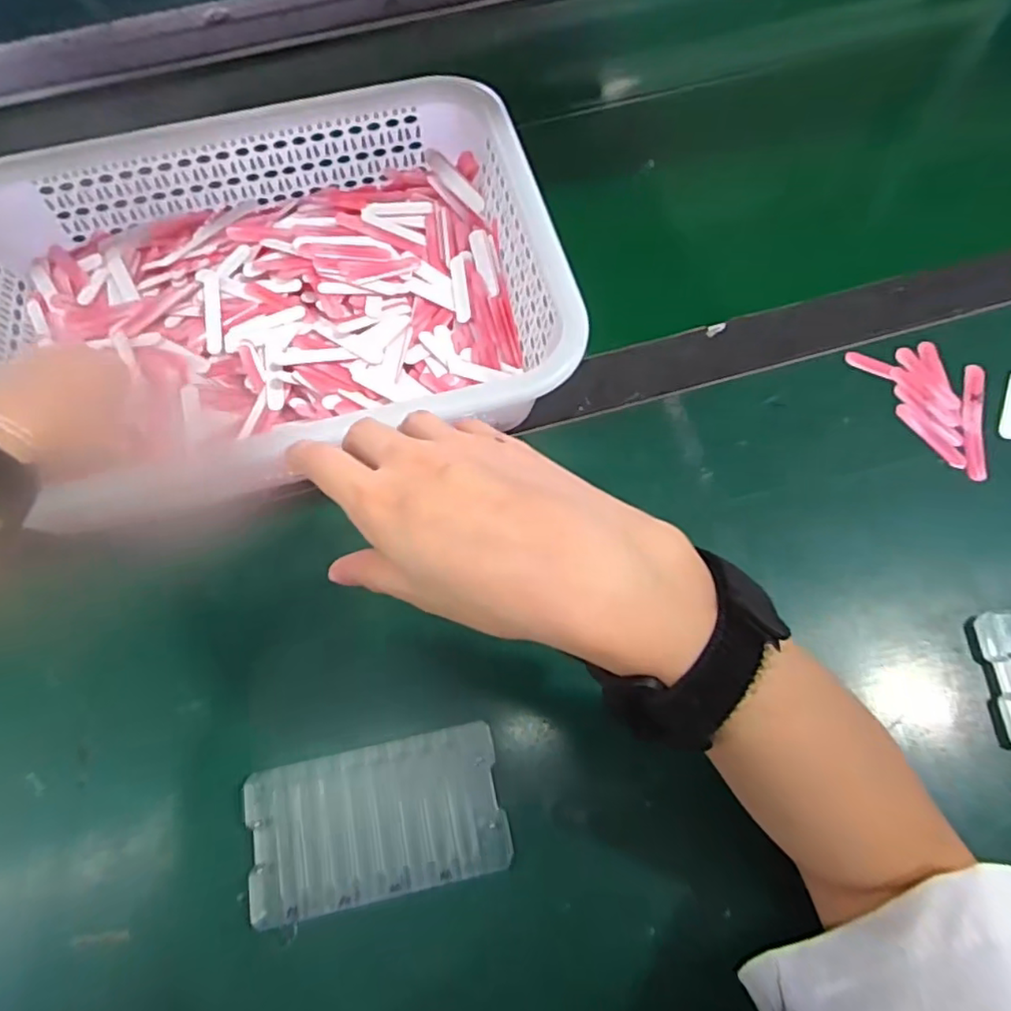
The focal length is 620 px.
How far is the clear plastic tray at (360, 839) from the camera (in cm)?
30.4
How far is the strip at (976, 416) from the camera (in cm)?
37.4
